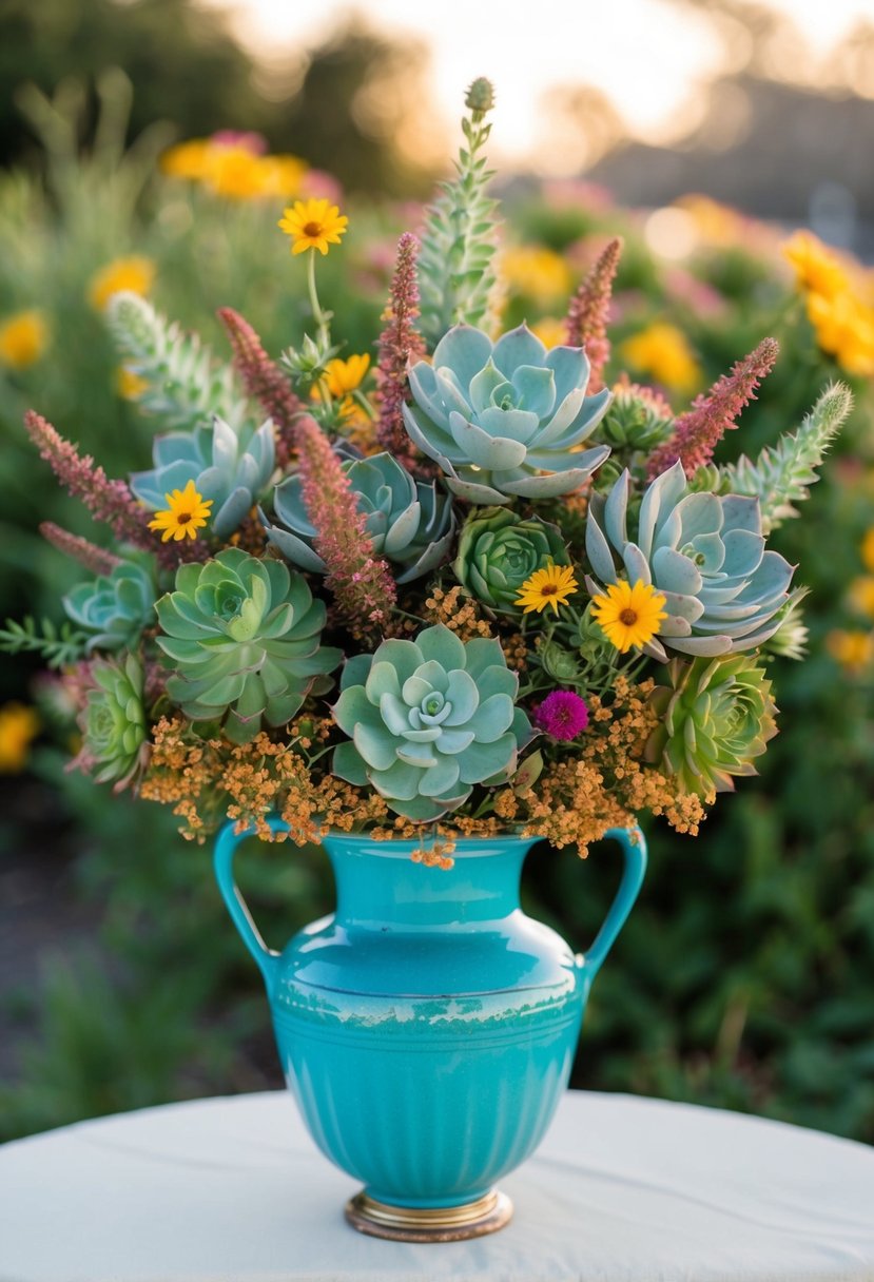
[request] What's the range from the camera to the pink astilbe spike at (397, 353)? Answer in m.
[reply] roughly 1.41 meters
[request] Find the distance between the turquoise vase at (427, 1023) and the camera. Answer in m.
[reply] roughly 1.40 meters
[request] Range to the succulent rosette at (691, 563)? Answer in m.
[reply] roughly 1.34 meters
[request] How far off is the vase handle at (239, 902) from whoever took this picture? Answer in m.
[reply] roughly 1.54 meters
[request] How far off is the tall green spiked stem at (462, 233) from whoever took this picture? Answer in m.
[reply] roughly 1.48 meters
